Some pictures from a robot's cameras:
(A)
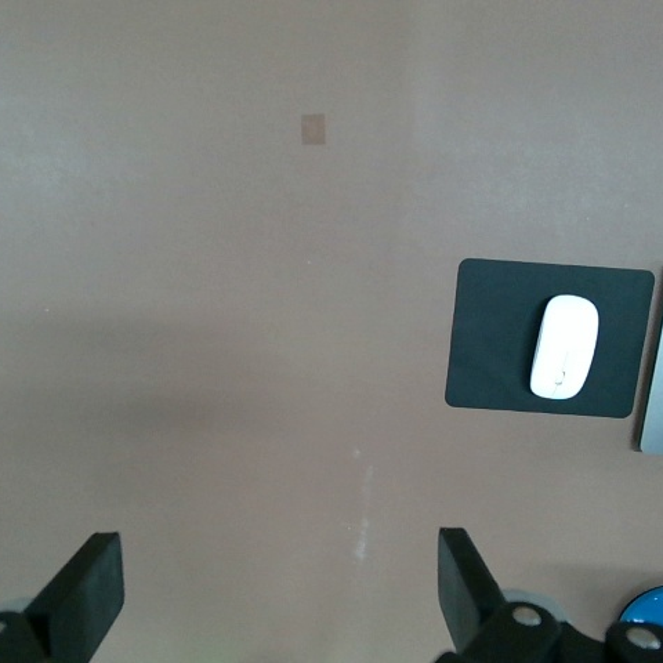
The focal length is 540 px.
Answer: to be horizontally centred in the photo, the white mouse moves left.
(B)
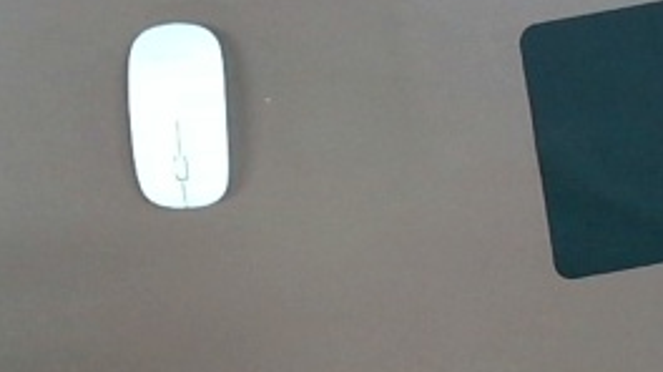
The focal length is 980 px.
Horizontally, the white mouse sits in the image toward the left.
